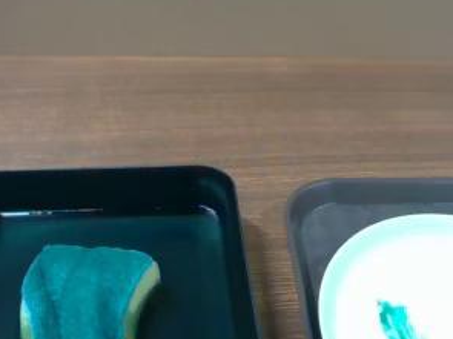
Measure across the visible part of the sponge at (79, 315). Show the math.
Real size: about 5.9 cm
Edges: (20, 315), (138, 315)
Apparent size = 138 - 20 = 118 px
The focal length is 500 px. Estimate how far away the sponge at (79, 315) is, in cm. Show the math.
Depth = focal length * real size / apparent size = 500 * 5.9 / 118 = 25.0 cm
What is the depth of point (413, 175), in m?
0.419
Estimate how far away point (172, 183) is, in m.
0.349
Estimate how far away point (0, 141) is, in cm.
43.8
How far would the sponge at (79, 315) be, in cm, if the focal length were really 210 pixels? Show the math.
Depth = focal length * real size / apparent size = 210 * 5.9 / 118 = 10.5 cm
